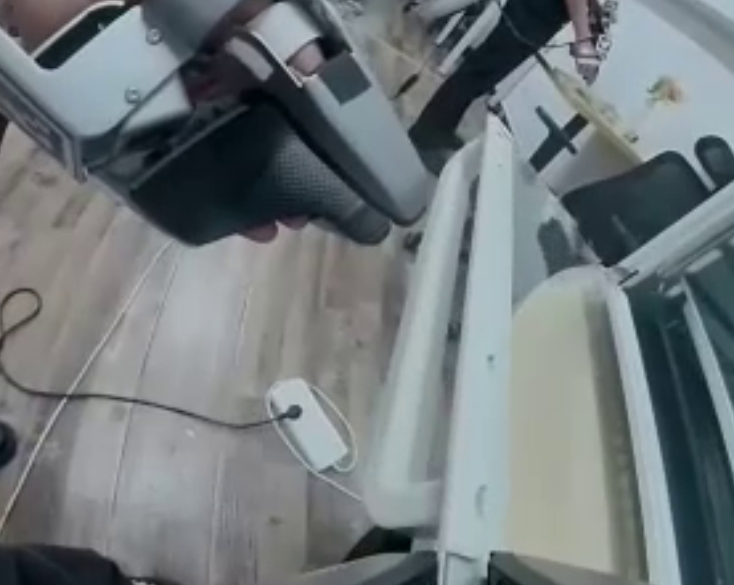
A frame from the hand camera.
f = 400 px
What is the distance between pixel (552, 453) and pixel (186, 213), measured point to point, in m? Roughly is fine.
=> 0.25 m
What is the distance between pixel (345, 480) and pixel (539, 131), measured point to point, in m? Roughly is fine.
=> 2.38 m
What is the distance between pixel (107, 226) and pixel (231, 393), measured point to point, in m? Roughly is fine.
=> 0.54 m
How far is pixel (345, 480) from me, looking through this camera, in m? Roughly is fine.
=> 0.87 m
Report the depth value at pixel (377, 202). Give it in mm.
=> 172 mm
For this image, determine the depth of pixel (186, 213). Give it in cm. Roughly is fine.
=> 18 cm
